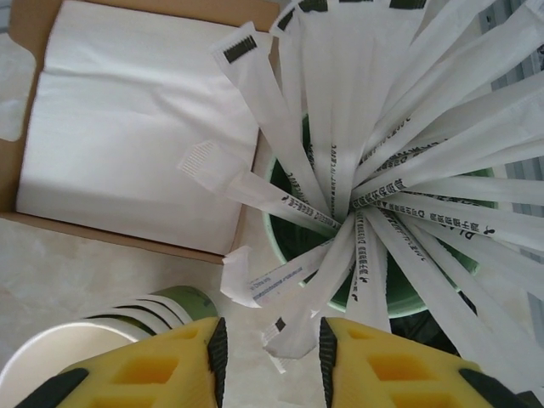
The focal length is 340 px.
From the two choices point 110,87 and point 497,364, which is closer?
point 497,364

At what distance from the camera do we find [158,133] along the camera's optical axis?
291 mm

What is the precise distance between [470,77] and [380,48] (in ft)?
0.122

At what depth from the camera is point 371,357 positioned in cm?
7.0

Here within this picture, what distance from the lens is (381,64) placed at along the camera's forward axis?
0.113m

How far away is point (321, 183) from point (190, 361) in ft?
0.401

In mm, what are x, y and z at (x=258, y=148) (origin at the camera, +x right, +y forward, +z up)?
(-12, 290, 51)

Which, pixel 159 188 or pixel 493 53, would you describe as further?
pixel 159 188

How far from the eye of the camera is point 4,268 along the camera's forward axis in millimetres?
313

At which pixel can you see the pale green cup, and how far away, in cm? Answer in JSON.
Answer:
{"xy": [407, 301], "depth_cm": 15.8}

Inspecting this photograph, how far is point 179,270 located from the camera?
307mm

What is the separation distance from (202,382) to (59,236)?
1.008 ft

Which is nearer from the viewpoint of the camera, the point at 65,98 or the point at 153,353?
the point at 153,353

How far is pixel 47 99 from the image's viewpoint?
29.4 centimetres

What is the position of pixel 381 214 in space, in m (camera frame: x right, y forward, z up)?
(0.062, 0.190, -0.004)

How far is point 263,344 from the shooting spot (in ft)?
0.988

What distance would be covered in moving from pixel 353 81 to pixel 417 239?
0.093m

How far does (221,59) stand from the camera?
10.3 centimetres
